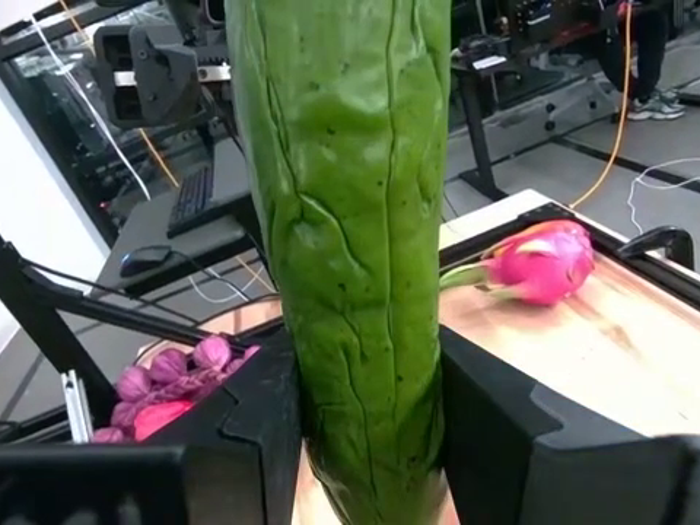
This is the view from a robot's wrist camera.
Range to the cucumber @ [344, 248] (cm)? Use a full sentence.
Measured from the camera, the cucumber @ [344, 248] is 7.5 centimetres away.
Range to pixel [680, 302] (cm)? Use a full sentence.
Measured from the camera, pixel [680, 302] is 53.4 centimetres away.
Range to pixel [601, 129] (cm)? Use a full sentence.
Measured from the camera, pixel [601, 129] is 314.2 centimetres away.
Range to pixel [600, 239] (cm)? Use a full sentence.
Measured from the camera, pixel [600, 239] is 65.7 centimetres away.
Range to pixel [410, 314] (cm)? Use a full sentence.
Measured from the camera, pixel [410, 314] is 8.1 centimetres away.
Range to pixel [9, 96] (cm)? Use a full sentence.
Measured from the camera, pixel [9, 96] is 301.5 centimetres away.
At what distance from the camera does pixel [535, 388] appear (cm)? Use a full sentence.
Pixel [535, 388] sits 7.4 centimetres from the camera.
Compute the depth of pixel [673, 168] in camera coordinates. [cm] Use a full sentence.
Relative to the camera, pixel [673, 168] sits at a depth of 243.9 centimetres.
